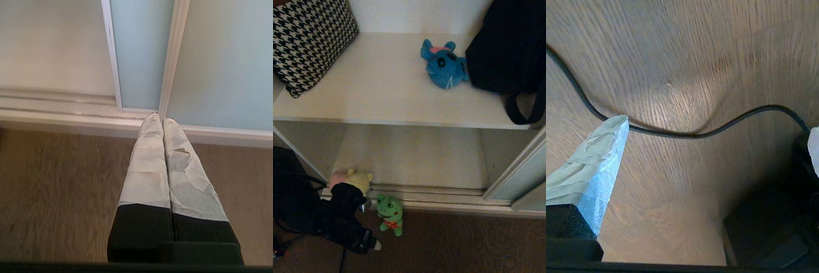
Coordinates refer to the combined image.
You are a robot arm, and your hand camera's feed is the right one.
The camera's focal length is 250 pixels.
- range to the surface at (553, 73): 316mm
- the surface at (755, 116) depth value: 447mm
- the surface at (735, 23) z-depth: 339mm
